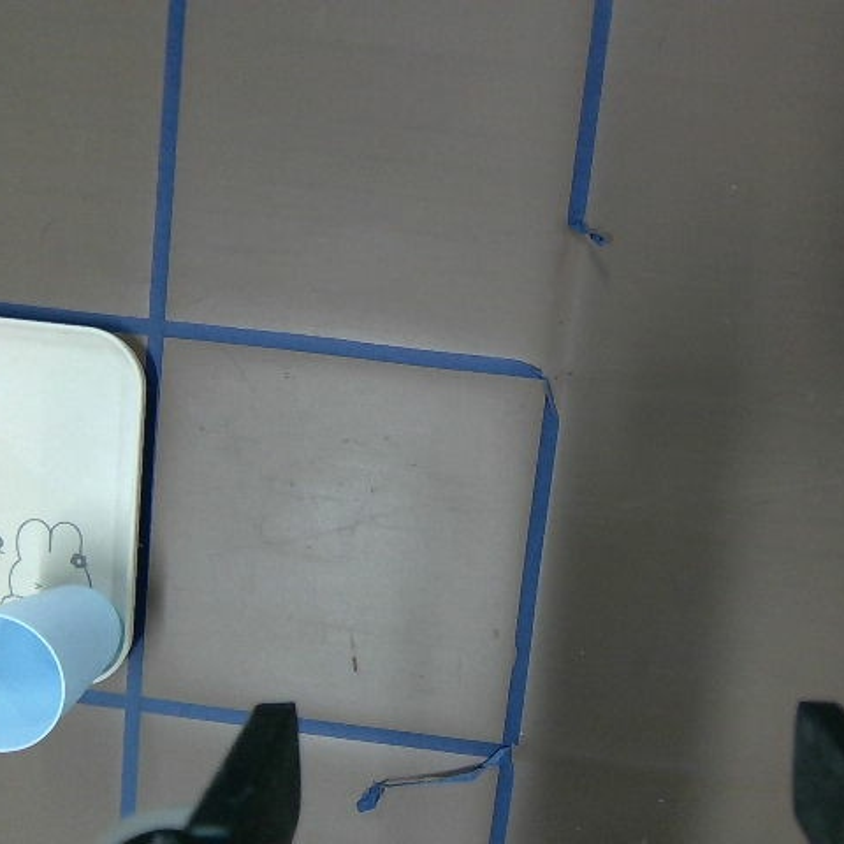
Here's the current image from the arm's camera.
[request] Advancing 80 centimeters: do the gripper fingertips pass the tray located at (32, 482)? Answer yes or no.
[reply] Yes
[request] can you tell me if the tray located at (32, 482) is down or up from the cup in the picture?
[reply] Up
[request] Assuming the camera doesn't move, which way should the tray located at (32, 482) be pushed sideways so it sits in the horizontal centre of the image?
[reply] Right
[request] gripper left of the cup? Answer yes or no.
[reply] No
